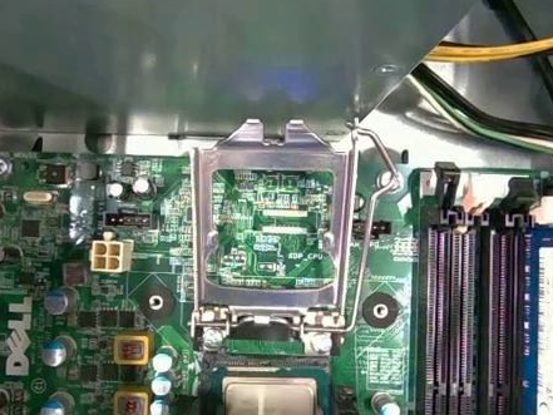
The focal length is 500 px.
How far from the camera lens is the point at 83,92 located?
0.12 metres

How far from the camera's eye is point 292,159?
0.464 feet

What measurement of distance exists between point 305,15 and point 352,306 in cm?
11.0

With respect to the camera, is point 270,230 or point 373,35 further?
point 270,230

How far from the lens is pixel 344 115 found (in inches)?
5.71

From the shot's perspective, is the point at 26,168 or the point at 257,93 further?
the point at 26,168

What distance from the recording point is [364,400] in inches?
6.51

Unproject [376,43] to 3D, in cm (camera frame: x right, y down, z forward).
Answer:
(1.8, -3.0, 9.2)

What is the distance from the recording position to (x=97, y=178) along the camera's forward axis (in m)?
0.17

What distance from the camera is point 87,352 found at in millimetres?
161

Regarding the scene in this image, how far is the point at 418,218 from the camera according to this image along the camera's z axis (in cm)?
17.2

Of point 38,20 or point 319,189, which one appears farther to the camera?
point 319,189

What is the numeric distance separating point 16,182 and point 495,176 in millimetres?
157

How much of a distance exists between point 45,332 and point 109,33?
0.374ft

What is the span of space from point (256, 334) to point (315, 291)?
0.02 m

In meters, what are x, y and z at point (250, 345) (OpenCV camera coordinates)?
(-0.009, 0.046, 0.164)

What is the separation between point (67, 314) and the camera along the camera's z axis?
16.2 centimetres

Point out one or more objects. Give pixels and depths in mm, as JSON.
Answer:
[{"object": "green motherboard", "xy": [26, 288], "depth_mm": 162}]
